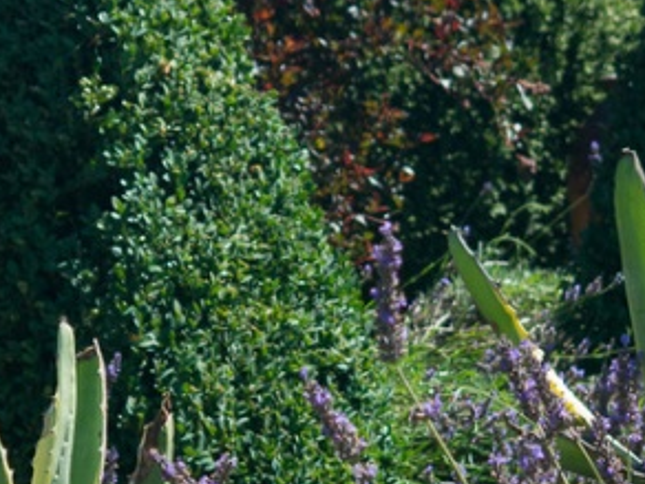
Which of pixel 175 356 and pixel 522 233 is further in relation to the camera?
pixel 522 233

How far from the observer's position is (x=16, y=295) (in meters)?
3.82

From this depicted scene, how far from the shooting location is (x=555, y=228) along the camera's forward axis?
8829 millimetres

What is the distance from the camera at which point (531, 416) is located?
8.61ft

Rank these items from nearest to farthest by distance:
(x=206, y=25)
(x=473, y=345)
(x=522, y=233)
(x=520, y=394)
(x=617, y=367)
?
(x=520, y=394), (x=617, y=367), (x=206, y=25), (x=473, y=345), (x=522, y=233)

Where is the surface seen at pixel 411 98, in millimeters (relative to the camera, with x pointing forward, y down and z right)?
(8057, -597, 373)

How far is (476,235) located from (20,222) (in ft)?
15.6

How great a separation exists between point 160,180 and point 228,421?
1.82 ft

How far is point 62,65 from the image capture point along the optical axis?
13.1ft

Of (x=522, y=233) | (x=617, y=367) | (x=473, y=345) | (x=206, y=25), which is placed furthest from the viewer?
(x=522, y=233)

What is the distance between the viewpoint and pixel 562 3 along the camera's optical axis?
8.86 meters

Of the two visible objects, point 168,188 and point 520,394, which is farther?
point 168,188

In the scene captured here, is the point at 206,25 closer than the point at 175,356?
No

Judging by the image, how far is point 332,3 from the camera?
21.0 feet

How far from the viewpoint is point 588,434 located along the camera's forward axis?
12.4 feet

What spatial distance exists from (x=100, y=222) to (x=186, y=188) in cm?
28

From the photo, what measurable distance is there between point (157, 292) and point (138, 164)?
0.29 meters

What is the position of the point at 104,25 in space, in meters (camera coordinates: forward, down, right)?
(4.04, -0.45, -0.45)

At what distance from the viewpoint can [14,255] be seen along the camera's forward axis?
12.6ft

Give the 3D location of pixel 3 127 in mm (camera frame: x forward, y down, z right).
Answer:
(4009, -236, -658)

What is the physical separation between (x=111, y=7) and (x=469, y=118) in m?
4.18

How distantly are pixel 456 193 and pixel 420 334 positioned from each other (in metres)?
2.30

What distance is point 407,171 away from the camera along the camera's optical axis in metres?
6.41
